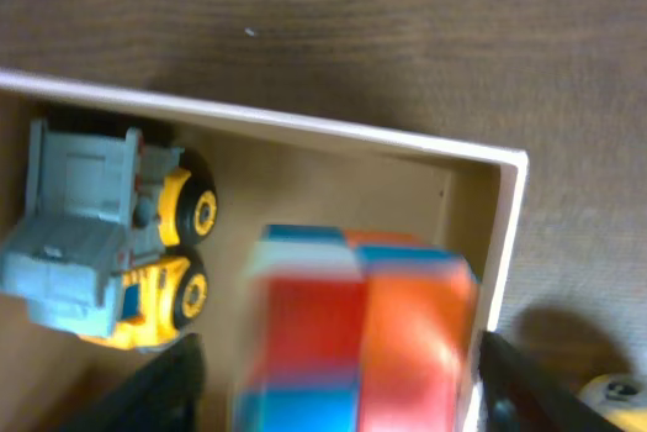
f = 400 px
Input: What's the approach distance from the fingertips to the truck (inches)? Leave out the unit.
Output: 2.3
Input: Verify: TCP axis passes within 2 inches of the truck. Reply YES or NO.
Output: NO
Input: Side of the container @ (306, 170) with respect to the end effector: left or right?
Output: left
Input: How much does the wrist need to advance for the fingertips to be even with the container (inches)? Leave out the unit.
Output: 5.0
